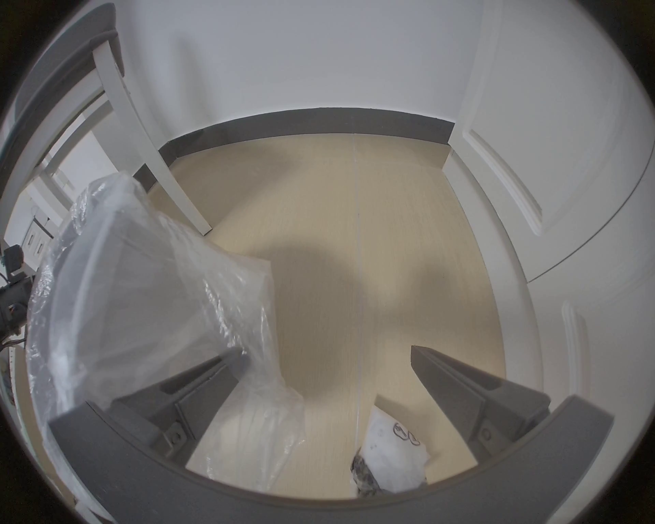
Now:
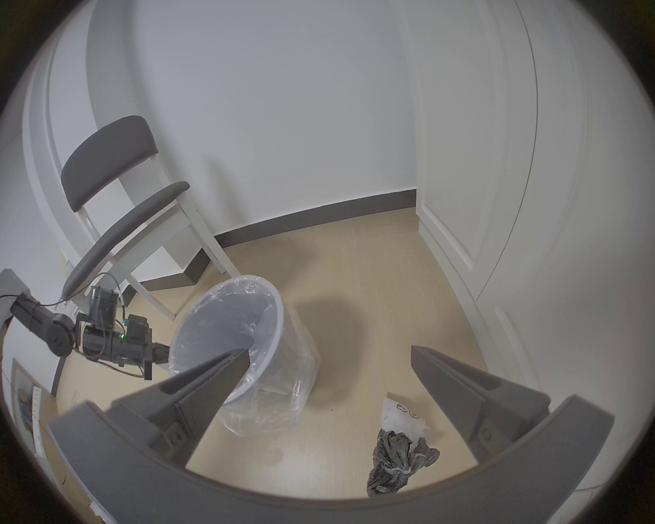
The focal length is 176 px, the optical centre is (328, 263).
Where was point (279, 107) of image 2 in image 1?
out of view
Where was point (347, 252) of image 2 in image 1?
[342, 169]
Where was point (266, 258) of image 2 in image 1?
[229, 166]
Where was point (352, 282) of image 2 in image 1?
[344, 210]
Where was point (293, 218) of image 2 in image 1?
[276, 120]
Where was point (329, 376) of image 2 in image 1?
[287, 354]
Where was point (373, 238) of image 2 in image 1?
[381, 160]
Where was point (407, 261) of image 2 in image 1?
[426, 200]
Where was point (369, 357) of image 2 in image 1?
[357, 334]
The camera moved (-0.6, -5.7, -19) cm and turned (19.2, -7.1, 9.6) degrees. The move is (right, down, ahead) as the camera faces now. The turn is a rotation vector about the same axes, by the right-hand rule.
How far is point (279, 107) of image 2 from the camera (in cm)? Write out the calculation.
In image 1: out of view, so can't triangulate
Estimated depth ≈ 51.7 cm
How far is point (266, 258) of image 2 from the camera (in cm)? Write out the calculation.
In image 1: (229, 166)
Lens distortion: too large to triangulate
Estimated depth ≈ 76.6 cm
